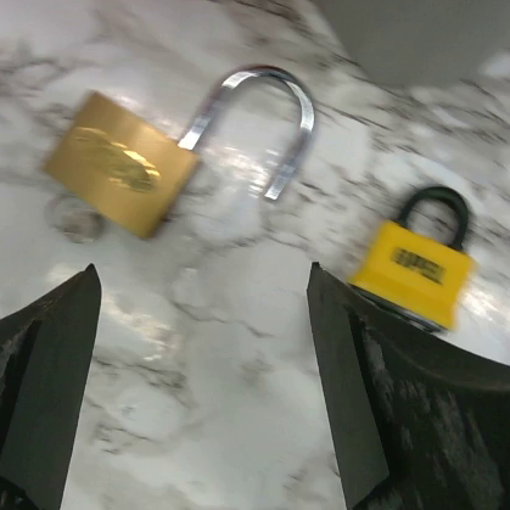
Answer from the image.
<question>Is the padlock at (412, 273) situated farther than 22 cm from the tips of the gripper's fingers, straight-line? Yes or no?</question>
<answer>No</answer>
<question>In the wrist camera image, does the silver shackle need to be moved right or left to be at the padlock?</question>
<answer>right</answer>
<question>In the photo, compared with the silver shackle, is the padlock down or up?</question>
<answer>down</answer>
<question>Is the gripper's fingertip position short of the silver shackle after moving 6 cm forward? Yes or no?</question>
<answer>Yes</answer>
